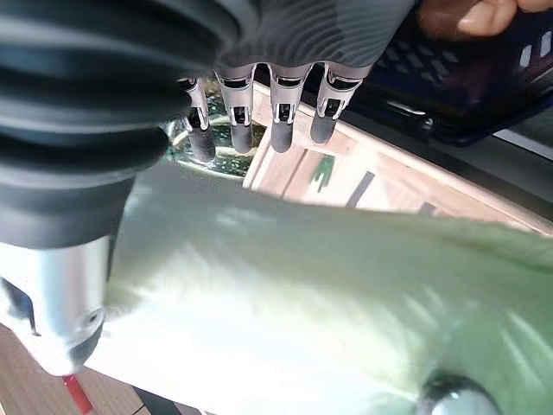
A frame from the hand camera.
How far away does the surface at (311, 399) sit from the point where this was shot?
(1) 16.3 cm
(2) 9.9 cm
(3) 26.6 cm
(2)
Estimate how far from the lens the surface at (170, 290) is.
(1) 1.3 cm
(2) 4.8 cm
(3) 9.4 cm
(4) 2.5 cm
(3)
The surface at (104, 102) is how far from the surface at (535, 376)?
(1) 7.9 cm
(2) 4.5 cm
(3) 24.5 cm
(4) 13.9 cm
(4)
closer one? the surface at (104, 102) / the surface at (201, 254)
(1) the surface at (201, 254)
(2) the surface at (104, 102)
(2)
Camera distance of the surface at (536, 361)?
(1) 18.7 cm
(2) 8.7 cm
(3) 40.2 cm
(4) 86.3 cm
(2)
